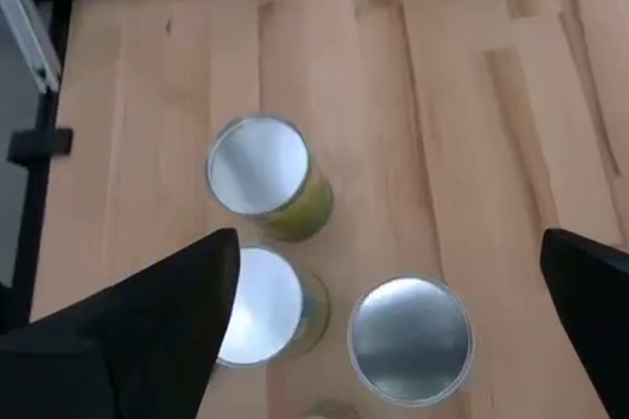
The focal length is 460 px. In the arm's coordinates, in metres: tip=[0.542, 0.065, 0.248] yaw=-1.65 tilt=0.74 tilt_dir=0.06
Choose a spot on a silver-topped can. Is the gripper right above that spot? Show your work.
Silver-topped can: at (280, 307)
Spot straight below the gripper: (410, 303)
Error right in the picture ~ -0.073 m
Error up in the picture ~ -0.001 m
Picture right, in the arm's axes = (cos(yaw), sin(yaw)) = (cos(-1.65), sin(-1.65)) = (-0.079, -0.997)
Picture up, in the arm's axes = (-sin(yaw), cos(yaw)) = (0.997, -0.079)
Move = error right * picture right + error up * picture up = -0.073 * (-0.079, -0.997) + (-0.001) * (0.997, -0.079) = (0.005, 0.073) m
Target = tip + move = (0.542, 0.065) + (0.005, 0.073) = (0.547, 0.138) m
Length of the move = sqrt(0.005**2 + 0.073**2) = 0.073 m
Lined up (within 0.02 m)? 0.073 >= 0.02, so no
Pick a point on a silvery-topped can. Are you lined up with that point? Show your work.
Silvery-topped can: at (267, 182)
Spot straight below the gripper: (410, 303)
Error right in the picture ~ -0.084 m
Error up in the picture ~ 0.072 m
Picture right, in the arm's axes = (cos(yaw), sin(yaw)) = (cos(-1.65), sin(-1.65)) = (-0.079, -0.997)
Picture up, in the arm's axes = (-sin(yaw), cos(yaw)) = (0.997, -0.079)
Move = error right * picture right + error up * picture up = -0.084 * (-0.079, -0.997) + 0.072 * (0.997, -0.079) = (0.078, 0.078) m
Target = tip + move = (0.542, 0.065) + (0.078, 0.078) = (0.620, 0.143) m
Length of the move = sqrt(0.078**2 + 0.078**2) = 0.110 m
Lined up (within 0.02 m)? 0.110 >= 0.02, so no
